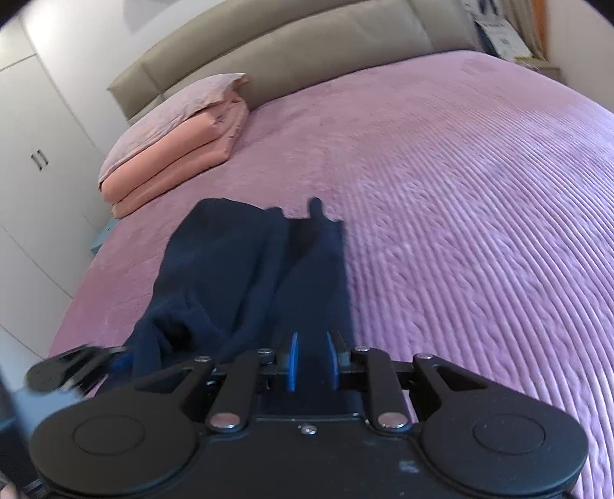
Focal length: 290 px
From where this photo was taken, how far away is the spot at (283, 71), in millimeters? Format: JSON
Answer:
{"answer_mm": 1076}
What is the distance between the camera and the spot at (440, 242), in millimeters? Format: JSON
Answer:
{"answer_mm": 311}
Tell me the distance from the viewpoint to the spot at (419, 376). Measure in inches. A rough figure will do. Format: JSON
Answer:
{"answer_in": 3}
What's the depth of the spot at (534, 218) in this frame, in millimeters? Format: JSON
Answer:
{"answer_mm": 271}
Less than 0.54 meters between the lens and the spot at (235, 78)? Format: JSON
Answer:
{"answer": false}
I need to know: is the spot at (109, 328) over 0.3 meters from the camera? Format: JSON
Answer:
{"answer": true}
